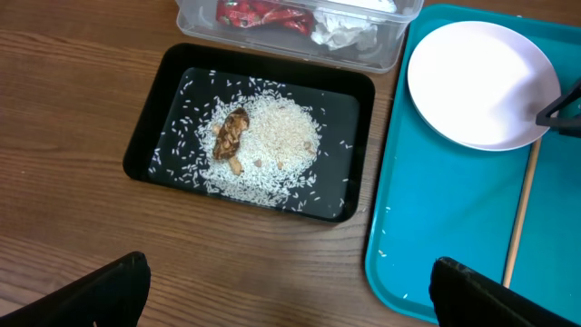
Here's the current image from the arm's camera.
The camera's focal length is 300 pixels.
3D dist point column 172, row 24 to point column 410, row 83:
0.348 meters
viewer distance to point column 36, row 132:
0.391 meters
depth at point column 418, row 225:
0.341 meters
